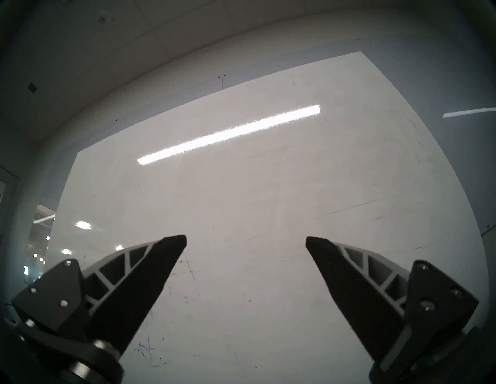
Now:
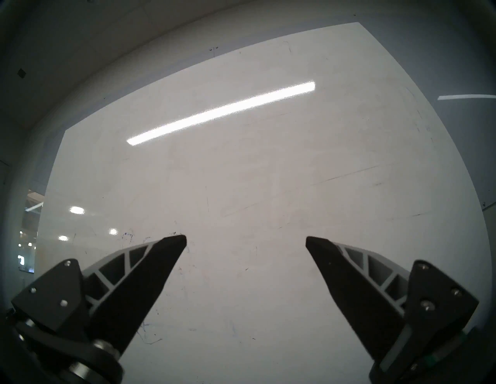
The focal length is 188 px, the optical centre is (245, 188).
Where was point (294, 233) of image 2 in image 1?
[297, 265]
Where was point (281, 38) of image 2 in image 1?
[286, 70]
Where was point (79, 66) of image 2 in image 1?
[91, 85]
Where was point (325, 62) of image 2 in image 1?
[328, 95]
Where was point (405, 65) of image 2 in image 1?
[408, 89]
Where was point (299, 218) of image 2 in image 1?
[303, 250]
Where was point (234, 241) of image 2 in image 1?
[239, 271]
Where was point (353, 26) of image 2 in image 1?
[356, 56]
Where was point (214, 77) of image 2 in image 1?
[223, 109]
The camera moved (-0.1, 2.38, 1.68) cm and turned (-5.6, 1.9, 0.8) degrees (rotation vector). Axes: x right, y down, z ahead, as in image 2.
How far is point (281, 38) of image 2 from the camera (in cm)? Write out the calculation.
Same point in image 1: (286, 70)
Lens distortion: too large to triangulate
Estimated depth ≈ 50.5 cm
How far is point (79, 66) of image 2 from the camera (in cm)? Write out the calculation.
Same point in image 1: (91, 85)
Lens distortion: too large to triangulate
Estimated depth ≈ 148.8 cm
